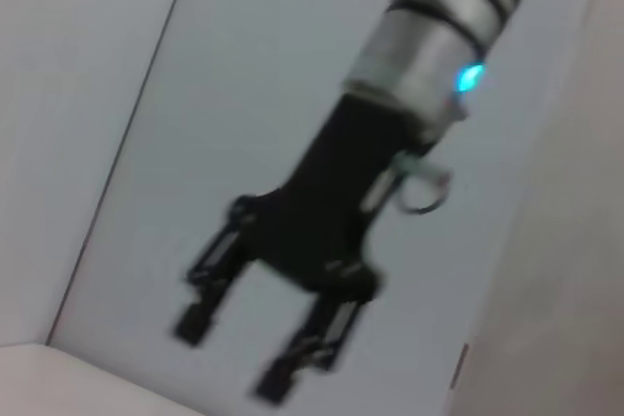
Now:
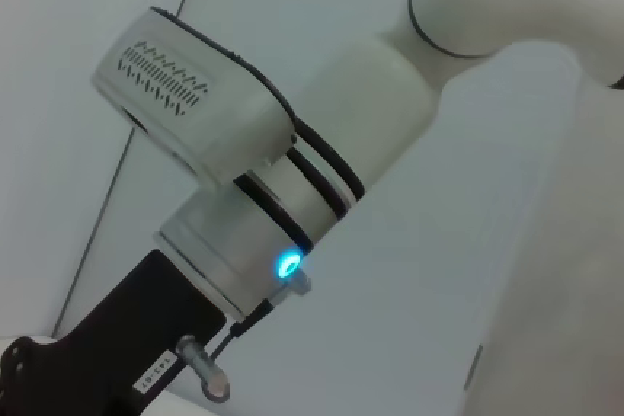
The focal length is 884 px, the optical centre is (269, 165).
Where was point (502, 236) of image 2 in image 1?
[486, 236]
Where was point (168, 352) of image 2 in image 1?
moved
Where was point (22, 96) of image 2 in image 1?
[14, 106]
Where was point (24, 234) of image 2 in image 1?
[18, 241]
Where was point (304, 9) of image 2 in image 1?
[291, 16]
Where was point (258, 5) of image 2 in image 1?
[245, 12]
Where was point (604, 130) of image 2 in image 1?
[592, 128]
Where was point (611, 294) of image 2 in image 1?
[601, 290]
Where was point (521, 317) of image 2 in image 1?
[513, 315]
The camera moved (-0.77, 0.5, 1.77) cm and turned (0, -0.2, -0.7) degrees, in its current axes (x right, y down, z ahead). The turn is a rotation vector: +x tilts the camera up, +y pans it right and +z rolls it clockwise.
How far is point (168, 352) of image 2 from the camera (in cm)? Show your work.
Match in image 1: it moved, so can't triangulate
Estimated depth ≈ 38.8 cm
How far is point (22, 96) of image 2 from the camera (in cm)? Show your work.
Match in image 1: (14, 106)
Lens distortion: small
Corrected for the turn = (14, 106) rotated by (0, 0.2, 0.7) degrees = (18, 103)
Disparity in y = 103 - 96 = 7 px, too small to triangulate
Estimated depth ≈ 69.8 cm
